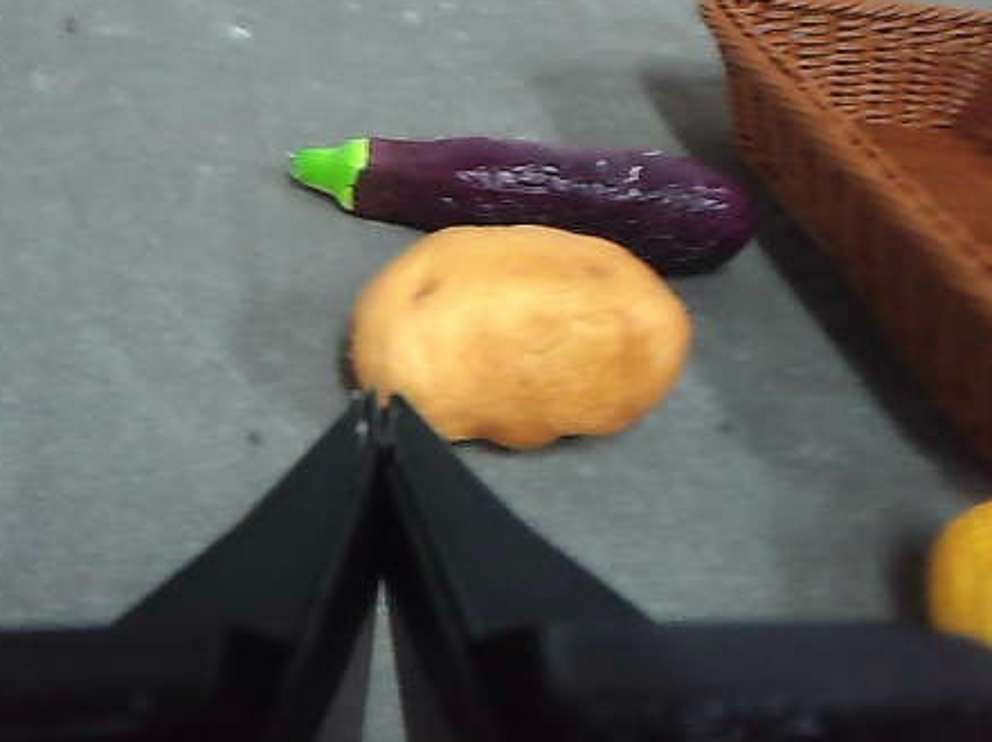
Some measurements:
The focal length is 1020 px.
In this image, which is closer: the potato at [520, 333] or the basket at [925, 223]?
Weighing the potato at [520, 333] against the basket at [925, 223] for camera distance, the nearer is the potato.
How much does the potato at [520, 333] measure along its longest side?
The span of the potato at [520, 333] along its longest direction is 94 millimeters.
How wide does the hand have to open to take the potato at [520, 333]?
The real-world width of the potato at [520, 333] is close to 62 millimeters.
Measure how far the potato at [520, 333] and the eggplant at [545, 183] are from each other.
Measured point to point, the potato at [520, 333] and the eggplant at [545, 183] are 110 millimeters apart.
